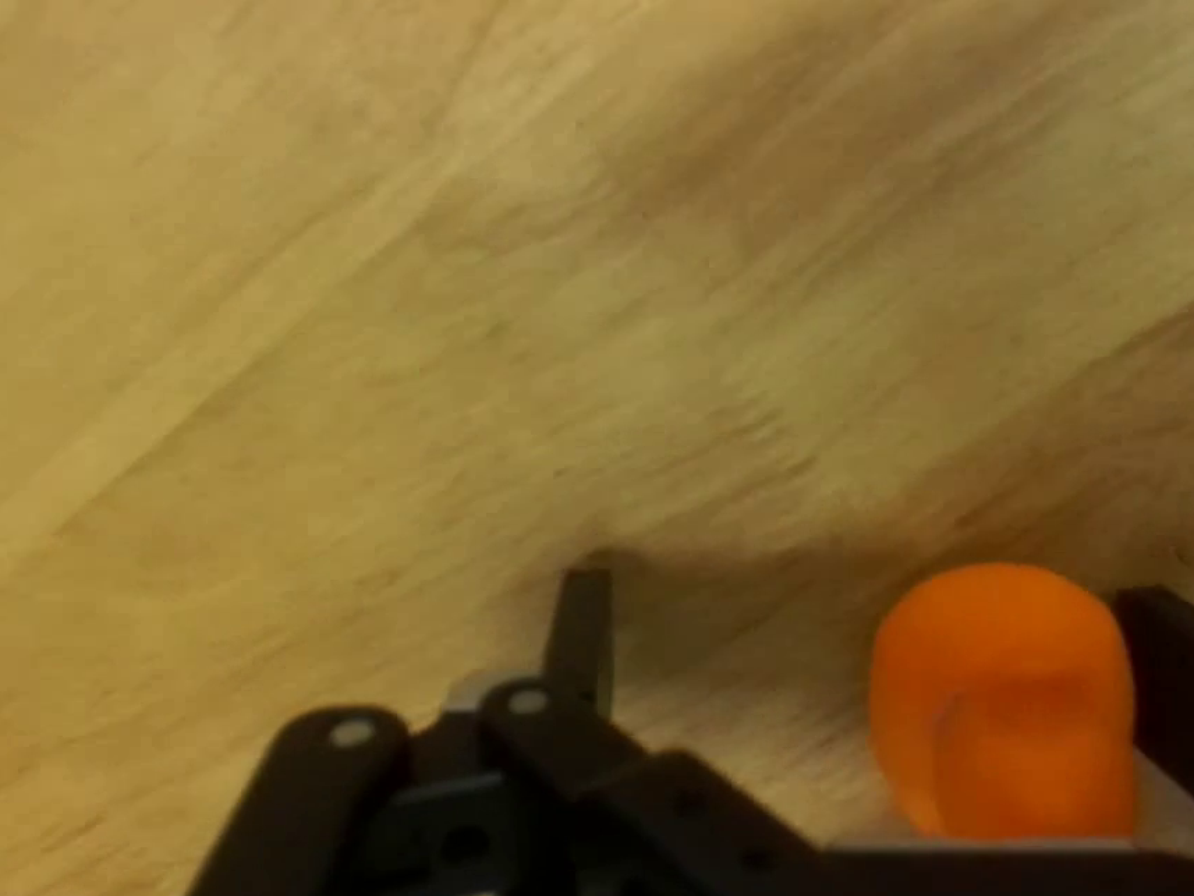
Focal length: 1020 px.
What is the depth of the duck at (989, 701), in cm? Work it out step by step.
Real span ≈ 3.6 cm
Edge pixels: (869, 704), (1133, 698)
Span in pixels = √((1133 - 869)² + (704 - 698)²) = 264 px
Depth = focal length · real span / span in pixels = 1020 · 3.6 / 264 = 13.9 cm
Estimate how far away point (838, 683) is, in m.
0.167
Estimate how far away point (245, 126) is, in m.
0.156
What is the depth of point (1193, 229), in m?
0.140
